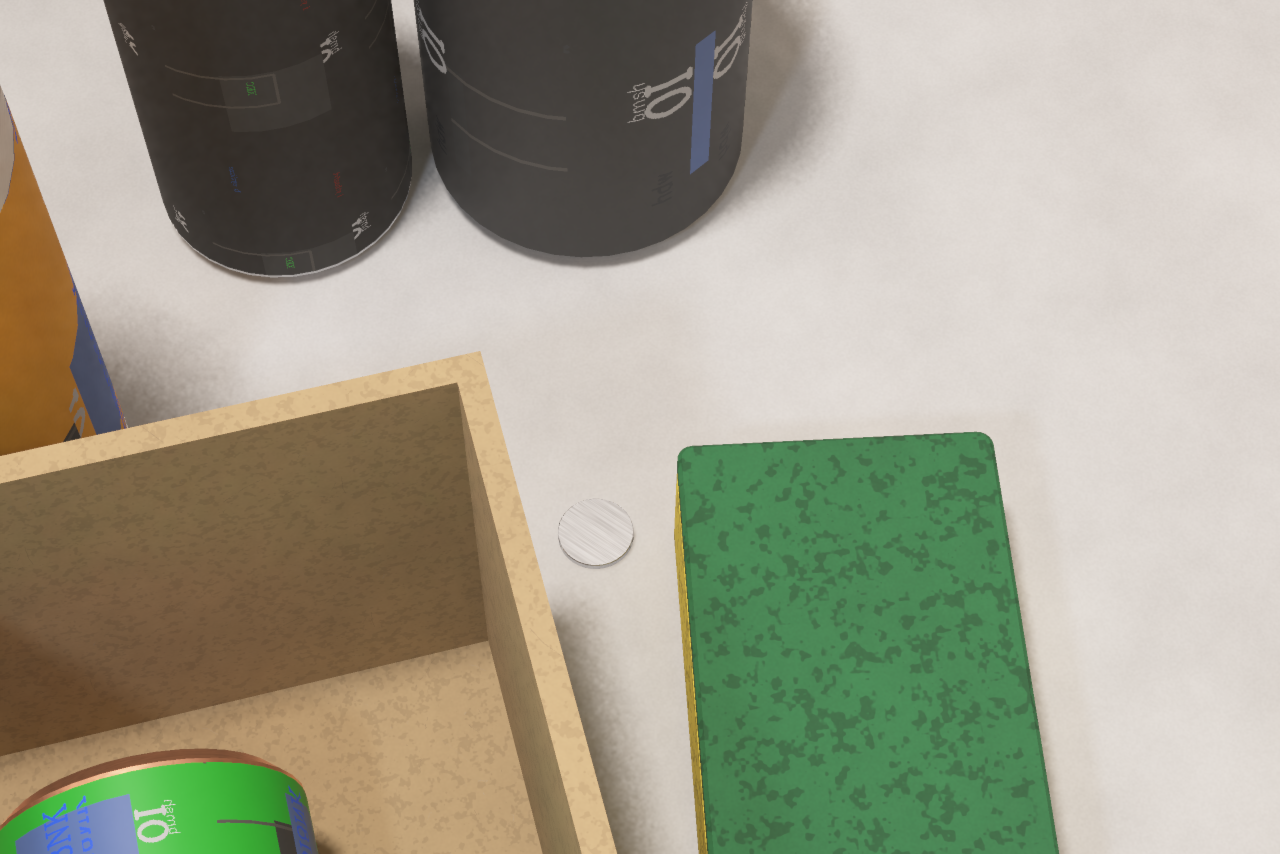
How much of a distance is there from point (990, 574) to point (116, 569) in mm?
188

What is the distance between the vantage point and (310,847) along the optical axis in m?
0.467

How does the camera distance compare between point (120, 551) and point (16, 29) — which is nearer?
point (120, 551)

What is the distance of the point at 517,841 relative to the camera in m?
0.510

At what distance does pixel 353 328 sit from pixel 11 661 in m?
0.138

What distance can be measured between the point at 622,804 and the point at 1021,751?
0.094 meters

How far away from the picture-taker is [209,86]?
20.40 inches

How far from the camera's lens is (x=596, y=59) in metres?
0.518

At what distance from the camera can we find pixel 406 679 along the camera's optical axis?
0.530 m

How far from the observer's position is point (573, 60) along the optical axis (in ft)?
1.699

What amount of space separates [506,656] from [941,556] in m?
0.101

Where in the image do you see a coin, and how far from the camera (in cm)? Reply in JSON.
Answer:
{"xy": [595, 533], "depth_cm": 55.0}

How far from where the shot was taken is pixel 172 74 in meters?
0.518

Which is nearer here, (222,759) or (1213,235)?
(222,759)

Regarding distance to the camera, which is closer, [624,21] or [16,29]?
[624,21]

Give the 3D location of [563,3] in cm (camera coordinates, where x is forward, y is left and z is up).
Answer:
(50.1, 1.7, 9.3)

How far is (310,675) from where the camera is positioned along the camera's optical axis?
526 millimetres

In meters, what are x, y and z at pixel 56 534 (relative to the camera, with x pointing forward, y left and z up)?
(0.443, 0.113, -0.021)
